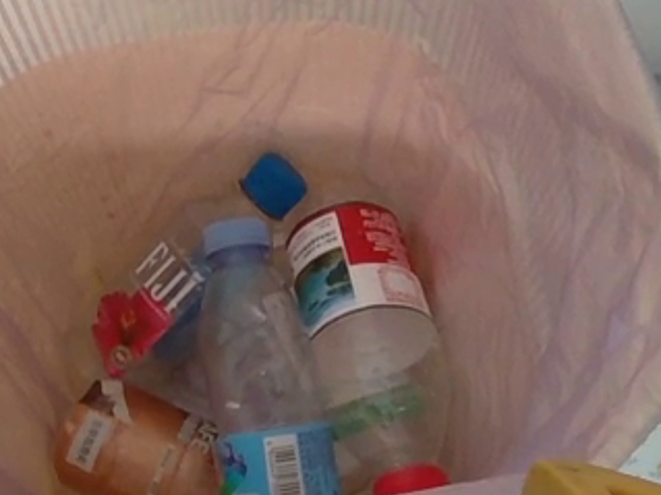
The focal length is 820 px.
For a grab at the centre of this view, which way should the robot correct to get the bin at pixel (36, 42), left or right?
=> left
To centre the bin at pixel (36, 42) in the photo, should the camera be panned right or left?
=> left
Which would you need a bigger bag to carry, the bin at pixel (36, 42) or the blue cap at pixel (276, 187)?
=> the bin
Which would leave more of the scene visible when the robot holds it up to its camera, the blue cap at pixel (276, 187) or the bin at pixel (36, 42)?
=> the blue cap
